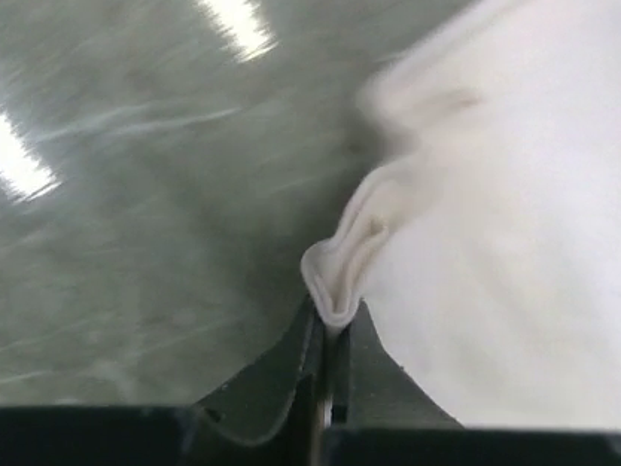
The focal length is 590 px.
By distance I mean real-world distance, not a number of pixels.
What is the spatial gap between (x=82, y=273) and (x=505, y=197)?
14.0 cm

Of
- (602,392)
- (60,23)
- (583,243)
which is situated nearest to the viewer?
(60,23)

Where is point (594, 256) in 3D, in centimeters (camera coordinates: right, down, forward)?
(11.2, 0.9, 22.0)

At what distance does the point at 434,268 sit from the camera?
0.667 ft

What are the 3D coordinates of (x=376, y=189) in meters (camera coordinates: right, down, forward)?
(0.021, -0.014, 0.185)

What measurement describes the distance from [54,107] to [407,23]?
0.343 feet

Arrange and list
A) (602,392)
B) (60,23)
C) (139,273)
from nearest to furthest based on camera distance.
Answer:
(60,23), (139,273), (602,392)

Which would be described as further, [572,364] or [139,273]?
[572,364]

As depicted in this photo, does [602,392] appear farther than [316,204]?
Yes

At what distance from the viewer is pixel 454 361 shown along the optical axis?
0.711 feet

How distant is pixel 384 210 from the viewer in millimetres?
188

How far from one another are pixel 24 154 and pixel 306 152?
78 millimetres

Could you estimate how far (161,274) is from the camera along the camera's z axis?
0.595 ft

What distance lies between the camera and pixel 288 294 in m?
0.19

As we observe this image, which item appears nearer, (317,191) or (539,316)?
(317,191)

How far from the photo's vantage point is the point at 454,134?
19.1cm

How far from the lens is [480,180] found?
0.648 feet

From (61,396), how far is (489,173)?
156 millimetres

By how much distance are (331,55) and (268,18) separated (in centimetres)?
2.1

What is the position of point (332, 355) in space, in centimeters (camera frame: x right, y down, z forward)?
(0.4, 2.2, 10.6)

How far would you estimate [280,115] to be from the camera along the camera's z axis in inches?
6.97

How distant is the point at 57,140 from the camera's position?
0.17 meters

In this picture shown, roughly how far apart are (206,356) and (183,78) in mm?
87
